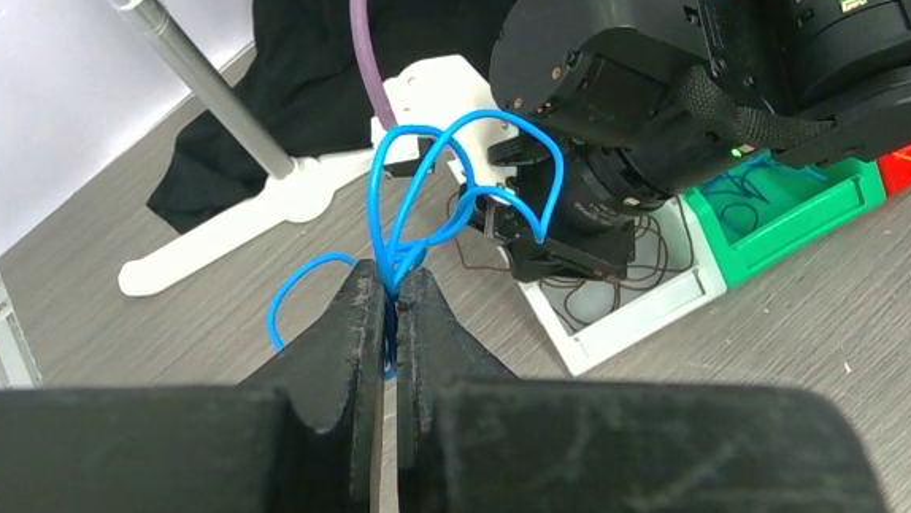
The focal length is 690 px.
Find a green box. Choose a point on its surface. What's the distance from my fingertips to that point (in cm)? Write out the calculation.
Where the fingertips would meet: pixel (386, 274), depth ≈ 14.9 cm
Green box: pixel (811, 204), depth ≈ 45.2 cm
Forward = object depth - fingertip depth = 45.2 - 14.9 = 30.3 cm
Right of the fingertips ≈ 27.7 cm
Down from the fingertips ≈ -1.0 cm
Straight-line distance = √(forward² + right² + down²) = √(30.3² + 27.7² + (-1.0)²) = 41.1 cm
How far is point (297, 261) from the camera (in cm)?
60.8
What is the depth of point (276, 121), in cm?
62.8
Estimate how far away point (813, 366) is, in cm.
45.2
